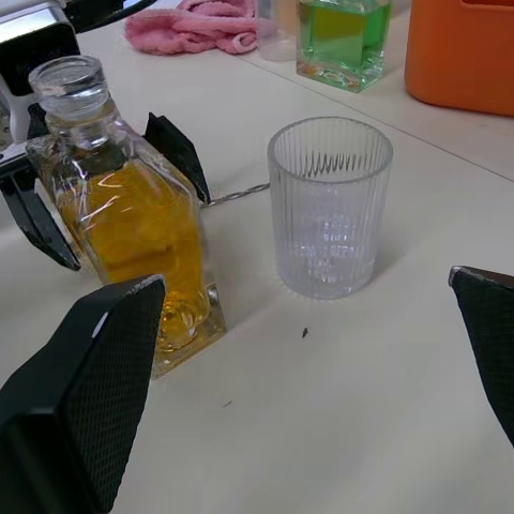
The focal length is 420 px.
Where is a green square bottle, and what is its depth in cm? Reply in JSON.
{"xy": [344, 32], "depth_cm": 43.4}
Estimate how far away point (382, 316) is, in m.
0.259
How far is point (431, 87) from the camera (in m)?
0.415
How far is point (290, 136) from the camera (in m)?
0.243
